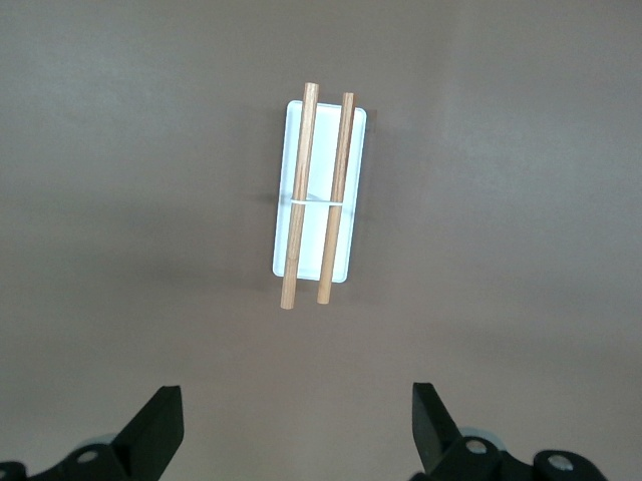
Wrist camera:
the camera and pixel (x=619, y=405) less than 100 centimetres apart? -> yep
distance pixel (x=300, y=427) and pixel (x=79, y=205)
Answer in centimeters. Number only. -> 45.9
How far off is pixel (x=104, y=349) from whoever took this picture in centimeters? Number only. -> 57.5
For this image, determine the depth of pixel (x=459, y=287). Answer in centimeters. Number only. -> 56.3
Is pixel (x=371, y=358) less than 100 centimetres from the camera? -> yep
Say how far pixel (x=459, y=287) is from pixel (x=181, y=306). Answer in centimeters. Number only. -> 40.6
